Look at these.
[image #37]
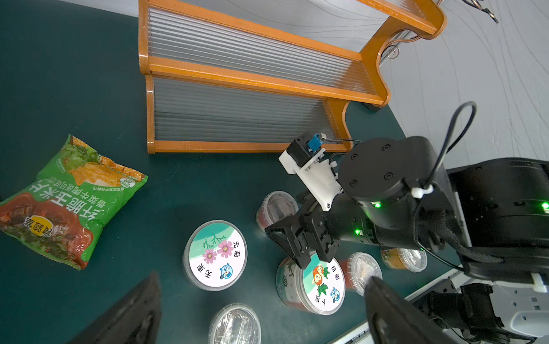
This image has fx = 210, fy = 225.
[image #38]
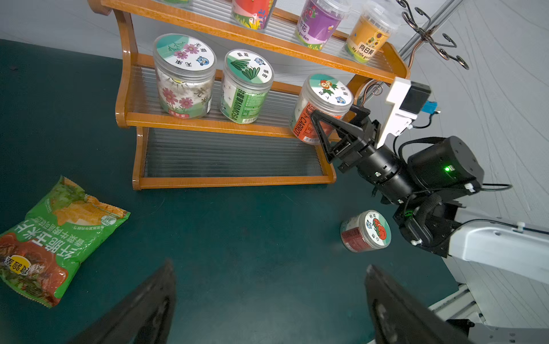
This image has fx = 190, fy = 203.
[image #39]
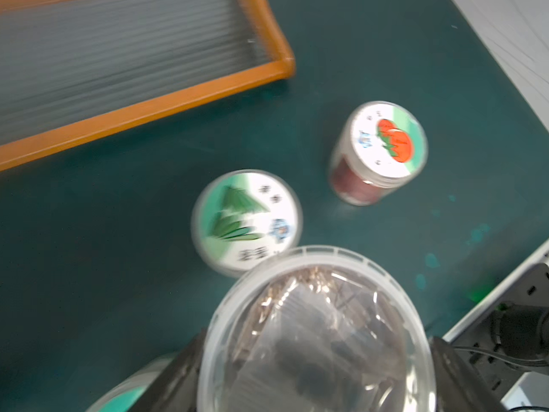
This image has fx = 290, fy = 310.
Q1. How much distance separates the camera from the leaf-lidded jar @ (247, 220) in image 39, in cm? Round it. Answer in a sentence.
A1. That's 24 cm.

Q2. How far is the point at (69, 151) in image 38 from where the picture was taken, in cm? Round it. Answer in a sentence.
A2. Its depth is about 38 cm.

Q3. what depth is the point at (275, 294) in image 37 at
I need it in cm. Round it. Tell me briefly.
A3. Somewhere near 37 cm.

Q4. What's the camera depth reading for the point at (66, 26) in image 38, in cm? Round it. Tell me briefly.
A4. Depth: 44 cm.

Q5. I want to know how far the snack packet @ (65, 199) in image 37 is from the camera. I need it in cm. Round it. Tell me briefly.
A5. 25 cm.

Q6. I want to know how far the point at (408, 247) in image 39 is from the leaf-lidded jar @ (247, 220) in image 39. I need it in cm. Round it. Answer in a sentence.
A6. It comes to 21 cm.

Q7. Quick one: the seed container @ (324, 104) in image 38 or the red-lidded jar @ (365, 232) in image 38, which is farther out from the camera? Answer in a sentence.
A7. I'd go with the red-lidded jar.

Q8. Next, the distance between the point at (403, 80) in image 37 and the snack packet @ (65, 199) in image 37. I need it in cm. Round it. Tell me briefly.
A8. Best guess: 102 cm.

